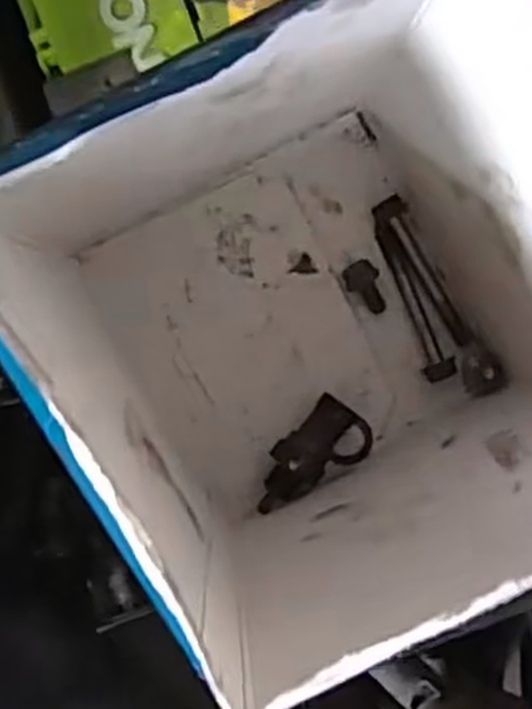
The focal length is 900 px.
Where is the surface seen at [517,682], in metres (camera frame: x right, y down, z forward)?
(0.153, 0.200, 0.518)

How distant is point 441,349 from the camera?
30.6cm

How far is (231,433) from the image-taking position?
0.313 m

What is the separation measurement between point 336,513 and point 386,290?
0.276 ft

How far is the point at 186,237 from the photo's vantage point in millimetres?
306

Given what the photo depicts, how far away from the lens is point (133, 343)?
307 millimetres

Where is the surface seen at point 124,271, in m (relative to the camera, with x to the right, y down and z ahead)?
(-0.046, -0.026, 0.305)

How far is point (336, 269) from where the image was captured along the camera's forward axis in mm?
309

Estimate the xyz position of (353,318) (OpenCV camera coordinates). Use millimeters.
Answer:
(31, -11, 311)

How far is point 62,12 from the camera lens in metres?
0.318

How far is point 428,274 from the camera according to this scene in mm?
306

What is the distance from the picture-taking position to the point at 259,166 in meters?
0.305

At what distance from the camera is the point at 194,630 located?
0.504ft
